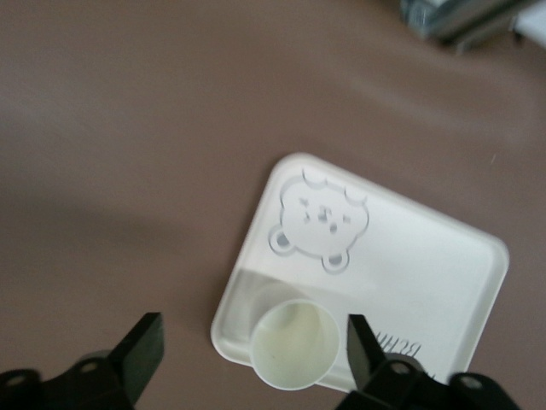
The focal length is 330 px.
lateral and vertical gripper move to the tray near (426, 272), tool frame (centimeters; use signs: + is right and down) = [18.3, 3.1]
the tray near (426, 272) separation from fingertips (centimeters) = 28.3
